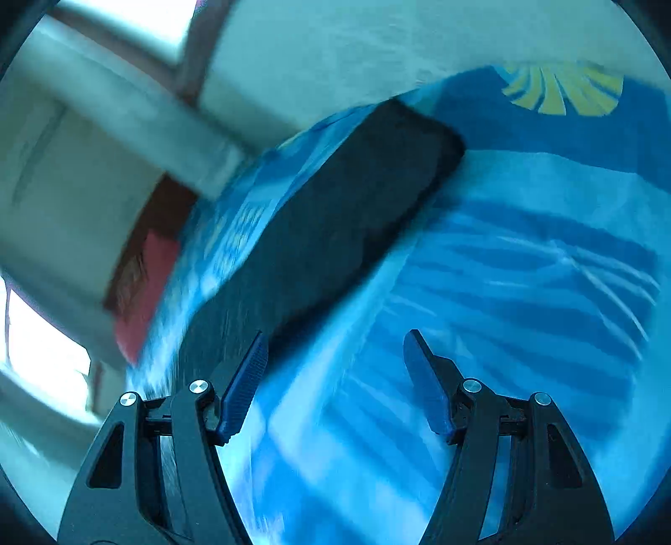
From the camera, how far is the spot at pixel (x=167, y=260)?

approximately 1252 mm

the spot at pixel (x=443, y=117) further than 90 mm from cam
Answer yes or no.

yes

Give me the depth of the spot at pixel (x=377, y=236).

approximately 174 mm

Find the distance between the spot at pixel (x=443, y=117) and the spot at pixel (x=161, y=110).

approximately 576 mm

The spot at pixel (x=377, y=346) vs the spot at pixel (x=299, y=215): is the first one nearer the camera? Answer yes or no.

yes

